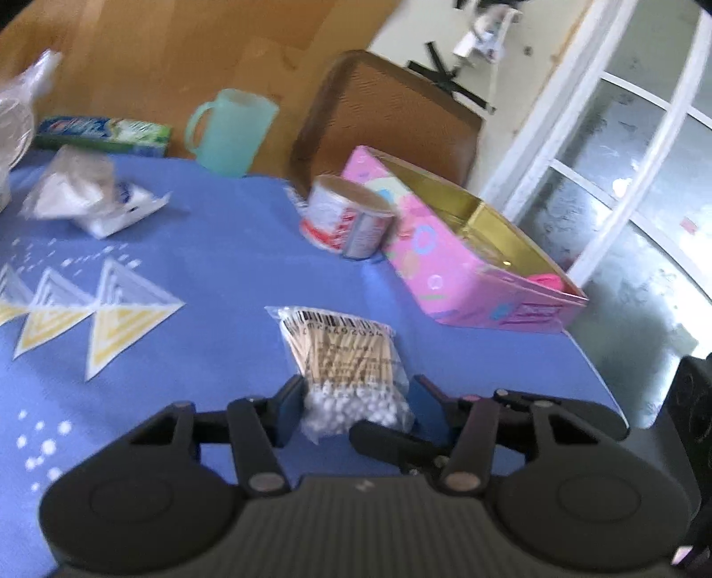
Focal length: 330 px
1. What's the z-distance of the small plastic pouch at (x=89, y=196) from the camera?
roughly 6.7 inches
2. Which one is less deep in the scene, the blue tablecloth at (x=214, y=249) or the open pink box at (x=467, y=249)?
the blue tablecloth
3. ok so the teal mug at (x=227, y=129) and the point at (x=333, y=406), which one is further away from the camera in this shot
the teal mug at (x=227, y=129)
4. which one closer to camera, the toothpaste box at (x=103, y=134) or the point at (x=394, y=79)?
the toothpaste box at (x=103, y=134)
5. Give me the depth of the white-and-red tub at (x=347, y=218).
roughly 11.4 inches
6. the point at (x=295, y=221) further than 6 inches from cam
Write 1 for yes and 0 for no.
1
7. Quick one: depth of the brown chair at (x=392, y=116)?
roughly 18.6 inches
